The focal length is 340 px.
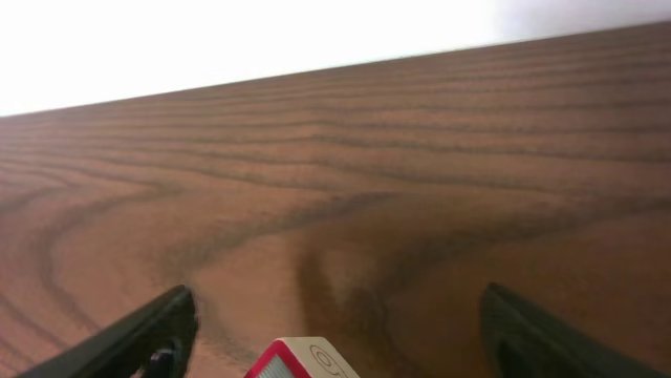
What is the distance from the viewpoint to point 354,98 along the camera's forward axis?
15.0 cm

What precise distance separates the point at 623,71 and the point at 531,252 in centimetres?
6.8

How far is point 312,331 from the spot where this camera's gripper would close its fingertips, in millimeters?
30

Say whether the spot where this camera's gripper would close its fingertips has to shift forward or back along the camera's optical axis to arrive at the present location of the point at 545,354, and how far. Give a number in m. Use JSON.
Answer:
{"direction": "back", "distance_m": 0.033}

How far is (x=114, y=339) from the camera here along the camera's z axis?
6.6cm

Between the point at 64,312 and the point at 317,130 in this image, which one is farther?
the point at 64,312

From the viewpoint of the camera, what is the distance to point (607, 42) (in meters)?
0.116

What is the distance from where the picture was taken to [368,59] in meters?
0.159

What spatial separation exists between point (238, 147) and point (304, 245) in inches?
2.53

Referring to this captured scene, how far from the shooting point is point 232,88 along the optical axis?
18.6cm

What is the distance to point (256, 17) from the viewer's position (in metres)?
0.168

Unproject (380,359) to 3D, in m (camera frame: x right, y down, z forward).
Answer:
(0.015, 0.055, 0.108)

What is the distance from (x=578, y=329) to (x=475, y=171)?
54mm

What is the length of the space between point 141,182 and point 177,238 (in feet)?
0.163

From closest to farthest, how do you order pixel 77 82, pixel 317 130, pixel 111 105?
1. pixel 317 130
2. pixel 111 105
3. pixel 77 82

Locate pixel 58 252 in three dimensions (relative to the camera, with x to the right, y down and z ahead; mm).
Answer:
(-157, 37, 192)

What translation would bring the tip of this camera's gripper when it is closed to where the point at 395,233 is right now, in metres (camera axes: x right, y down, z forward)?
(0.023, -0.018, 0.026)

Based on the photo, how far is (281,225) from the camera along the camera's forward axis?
0.141 m

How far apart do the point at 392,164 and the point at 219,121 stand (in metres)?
0.099

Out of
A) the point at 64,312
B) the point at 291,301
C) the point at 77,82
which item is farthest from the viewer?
the point at 77,82

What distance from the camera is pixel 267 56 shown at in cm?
17.9

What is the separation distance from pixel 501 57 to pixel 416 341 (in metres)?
0.108

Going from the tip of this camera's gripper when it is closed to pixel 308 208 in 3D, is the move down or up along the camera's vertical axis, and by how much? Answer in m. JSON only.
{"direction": "up", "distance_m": 0.026}

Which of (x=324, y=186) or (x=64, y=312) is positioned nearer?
(x=324, y=186)

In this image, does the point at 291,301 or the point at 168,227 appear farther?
the point at 168,227

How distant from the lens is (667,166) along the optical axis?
0.317 feet

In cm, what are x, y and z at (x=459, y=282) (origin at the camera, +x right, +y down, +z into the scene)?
(4.0, 3.0, 10.7)
